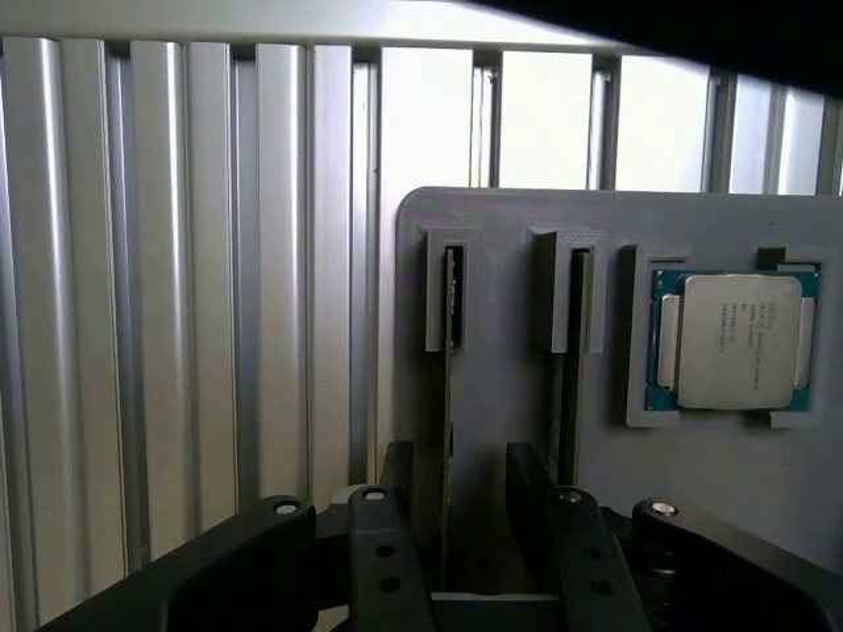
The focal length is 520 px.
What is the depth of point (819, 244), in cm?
17.2
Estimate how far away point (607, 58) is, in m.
0.174
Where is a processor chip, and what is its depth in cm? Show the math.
Position in the image: (739, 321)
Opposite edges: (736, 408), (742, 274)
Size in pixels = √((742 - 736)² + (408 - 274)²) = 134 px
True size ≈ 4.2 cm
Distance = focal length · true size / size in pixels = 520 · 4.2 / 134 = 16.3 cm
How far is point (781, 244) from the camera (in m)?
0.171
